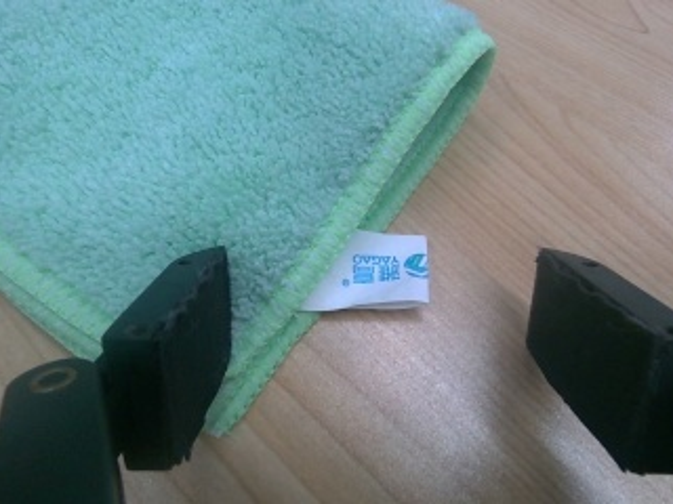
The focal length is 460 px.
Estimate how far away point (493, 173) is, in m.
0.128
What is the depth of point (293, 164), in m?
0.097
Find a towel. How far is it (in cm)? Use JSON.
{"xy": [131, 131], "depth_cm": 10.3}
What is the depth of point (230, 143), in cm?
10.0
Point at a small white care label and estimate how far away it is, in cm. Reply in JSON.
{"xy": [377, 276], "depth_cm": 10.9}
